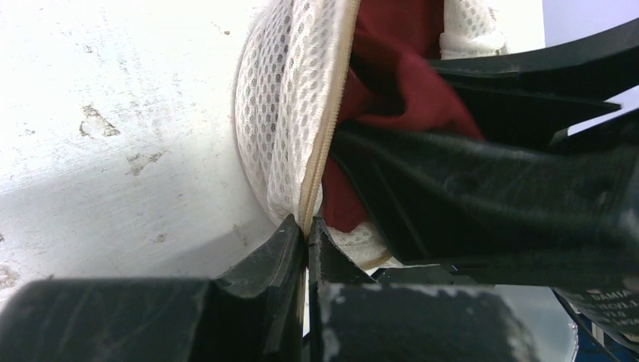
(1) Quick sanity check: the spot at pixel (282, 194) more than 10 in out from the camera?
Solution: no
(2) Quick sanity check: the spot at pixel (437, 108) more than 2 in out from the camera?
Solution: yes
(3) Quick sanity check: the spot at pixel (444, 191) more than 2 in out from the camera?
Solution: yes
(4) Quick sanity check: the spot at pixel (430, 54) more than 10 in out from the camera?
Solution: no
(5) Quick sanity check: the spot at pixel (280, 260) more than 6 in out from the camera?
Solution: no
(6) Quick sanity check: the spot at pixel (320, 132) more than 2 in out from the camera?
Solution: yes
